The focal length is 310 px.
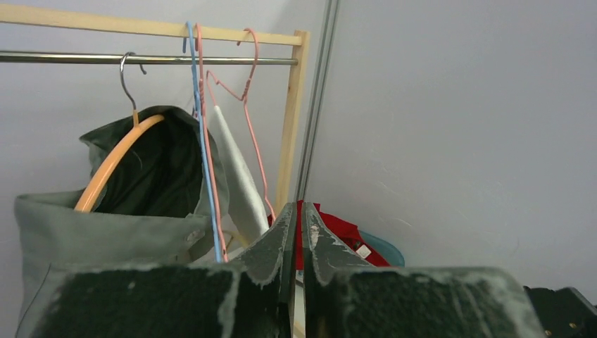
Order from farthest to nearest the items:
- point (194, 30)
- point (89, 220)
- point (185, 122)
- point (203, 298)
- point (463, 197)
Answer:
point (463, 197) → point (185, 122) → point (194, 30) → point (89, 220) → point (203, 298)

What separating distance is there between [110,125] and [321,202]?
0.738m

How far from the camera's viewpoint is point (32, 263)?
0.763 ft

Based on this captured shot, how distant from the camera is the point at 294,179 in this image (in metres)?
1.043

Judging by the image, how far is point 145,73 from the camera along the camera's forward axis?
592 millimetres

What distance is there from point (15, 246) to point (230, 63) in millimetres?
475

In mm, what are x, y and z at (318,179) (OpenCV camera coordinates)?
(51, 30, 1021)

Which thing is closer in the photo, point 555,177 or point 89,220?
point 89,220

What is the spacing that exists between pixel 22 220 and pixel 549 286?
0.897 m

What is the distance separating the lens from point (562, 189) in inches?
24.01

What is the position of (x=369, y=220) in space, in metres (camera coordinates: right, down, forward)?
(0.202, 0.151, 0.924)

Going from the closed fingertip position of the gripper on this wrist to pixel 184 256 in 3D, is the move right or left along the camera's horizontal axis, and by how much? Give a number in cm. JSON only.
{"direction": "left", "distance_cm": 12.0}

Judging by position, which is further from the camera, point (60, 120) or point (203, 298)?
point (60, 120)

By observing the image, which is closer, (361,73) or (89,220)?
(89,220)

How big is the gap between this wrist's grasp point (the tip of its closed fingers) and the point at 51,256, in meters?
0.210

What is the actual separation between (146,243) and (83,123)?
395mm

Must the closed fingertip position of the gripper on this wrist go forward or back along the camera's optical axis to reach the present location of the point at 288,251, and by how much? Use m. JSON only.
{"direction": "back", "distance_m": 0.060}

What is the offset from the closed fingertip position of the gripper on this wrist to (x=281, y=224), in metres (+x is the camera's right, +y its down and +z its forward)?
(-0.006, 0.001, -0.038)

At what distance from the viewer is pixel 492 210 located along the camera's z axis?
0.701 metres

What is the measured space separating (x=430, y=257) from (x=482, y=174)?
0.881 ft

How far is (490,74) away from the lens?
2.116 feet

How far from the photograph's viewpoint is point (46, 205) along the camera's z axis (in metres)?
0.226

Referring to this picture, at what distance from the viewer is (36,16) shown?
25.3 cm

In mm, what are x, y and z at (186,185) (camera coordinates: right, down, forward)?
(-156, 20, 405)

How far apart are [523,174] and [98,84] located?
2.820 ft

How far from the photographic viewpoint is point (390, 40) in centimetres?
76.4

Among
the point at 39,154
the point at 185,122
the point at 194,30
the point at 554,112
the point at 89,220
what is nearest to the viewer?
the point at 89,220
